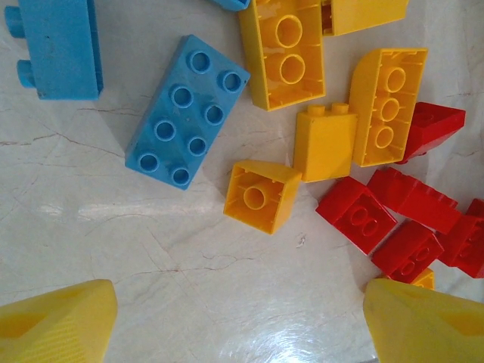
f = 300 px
The straight-line distance between the gripper tips and the small yellow brick at x=261, y=195 is 7.9 centimeters.
